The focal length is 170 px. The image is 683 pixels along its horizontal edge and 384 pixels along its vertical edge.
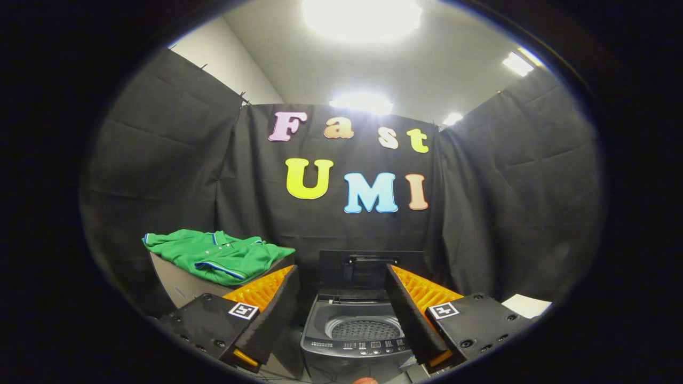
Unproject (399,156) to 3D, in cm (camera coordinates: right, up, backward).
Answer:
(40.1, 34.0, -122.9)

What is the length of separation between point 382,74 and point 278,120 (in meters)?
1.671

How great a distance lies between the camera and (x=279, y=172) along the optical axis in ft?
3.474

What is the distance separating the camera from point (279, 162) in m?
1.068

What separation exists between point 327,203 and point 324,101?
7.068 ft

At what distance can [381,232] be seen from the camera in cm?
108.4

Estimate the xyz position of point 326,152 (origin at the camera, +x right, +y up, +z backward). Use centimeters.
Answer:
(-14.1, 34.6, -117.0)

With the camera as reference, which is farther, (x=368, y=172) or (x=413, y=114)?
(x=413, y=114)

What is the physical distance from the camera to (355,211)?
1096 millimetres

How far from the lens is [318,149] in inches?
45.86

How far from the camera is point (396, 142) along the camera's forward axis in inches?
49.68

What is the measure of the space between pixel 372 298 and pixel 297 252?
2.105 ft

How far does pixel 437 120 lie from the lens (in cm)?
249.2

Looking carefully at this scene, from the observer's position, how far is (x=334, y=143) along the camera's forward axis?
119.6 centimetres

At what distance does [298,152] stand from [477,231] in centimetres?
132.6

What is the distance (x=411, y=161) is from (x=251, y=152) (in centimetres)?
116.3

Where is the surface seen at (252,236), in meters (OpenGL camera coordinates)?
(-0.590, -0.298, -0.938)

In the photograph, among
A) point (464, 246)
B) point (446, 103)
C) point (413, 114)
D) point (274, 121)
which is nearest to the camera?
point (464, 246)

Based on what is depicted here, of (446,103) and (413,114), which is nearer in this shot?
(446,103)

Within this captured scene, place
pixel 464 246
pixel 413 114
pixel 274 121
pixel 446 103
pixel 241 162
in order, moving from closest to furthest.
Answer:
pixel 464 246 → pixel 241 162 → pixel 274 121 → pixel 446 103 → pixel 413 114

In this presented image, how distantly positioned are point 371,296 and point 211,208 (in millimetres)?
1051

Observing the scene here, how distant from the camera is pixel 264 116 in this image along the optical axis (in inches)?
42.01
